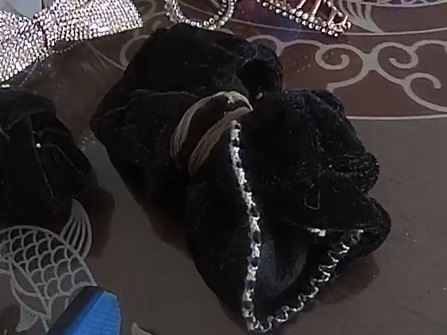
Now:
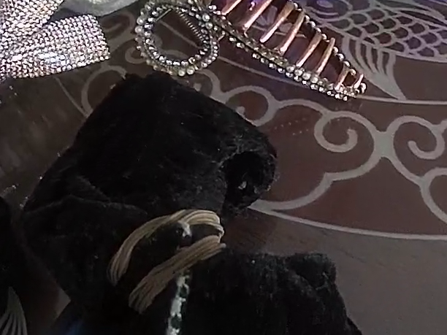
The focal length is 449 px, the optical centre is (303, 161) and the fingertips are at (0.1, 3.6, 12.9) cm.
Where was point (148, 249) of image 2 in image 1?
[203, 114]
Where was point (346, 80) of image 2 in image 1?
[335, 19]
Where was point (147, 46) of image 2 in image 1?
[174, 12]
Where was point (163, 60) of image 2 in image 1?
[188, 22]
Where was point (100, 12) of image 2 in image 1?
out of view
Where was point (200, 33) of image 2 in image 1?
out of view
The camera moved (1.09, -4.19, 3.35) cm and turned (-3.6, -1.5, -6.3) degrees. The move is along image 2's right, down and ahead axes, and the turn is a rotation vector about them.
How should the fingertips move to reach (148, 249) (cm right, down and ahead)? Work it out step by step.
Match in image 1: (203, 114)
Lens distortion: noticeable, but triangulation still works here
Without the rotation = (203, 114) rotated by (3.6, 1.5, 6.3) degrees = (222, 76)
Disparity in y = 76 - 249 = -173 px
Pixels from centre = 76 - 161 = -85 px
Depth = (focal length · move down - pixels from centre · move ahead) / disparity = (449 · (-4.19) - (-85) · 3.35) / (-173) = (-1881.31 - (-284.75)) / (-173) = -1596.56 / (-173) = 9.2 cm
Right of the camera ≈ -3.4 cm
Down from the camera ≈ 1.9 cm
From the fingertips = (right, down, depth) - fingertips = (-3.4, 1.9, 9.2) - (0.1, 3.6, 12.9) = (-3.5, -1.7, -3.7) cm
Would the fingertips close on that exact spot? no
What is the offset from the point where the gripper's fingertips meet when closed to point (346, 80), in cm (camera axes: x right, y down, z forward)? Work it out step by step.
Match in image 1: (335, 19)
Lens distortion: small
Without the rotation = (335, 19) rotated by (3.6, 1.5, 6.3) degrees = (365, -8)
Disparity in y = -8 - 80 = -88 px
Pixels from centre = -8 - 161 = -169 px
Depth = (focal length · move down - pixels from centre · move ahead) / disparity = (449 · (-4.19) - (-169) · 3.35) / (-88) = (-1881.31 - (-566.15)) / (-88) = -1315.16 / (-88) = 14.9 cm
Right of the camera = (x - centre x) · depth / focal length = (346 - 303) · 14.9 / 449 = 1.4 cm
Down from the camera = (y - centre y) · depth / focal length = (80 - 161) · 14.9 / 449 = -2.7 cm
From the fingertips = (right, down, depth) - fingertips = (1.4, -2.7, 14.9) - (0.1, 3.6, 12.9) = (1.3, -6.3, 2.0) cm
Would the fingertips close on that exact spot? no
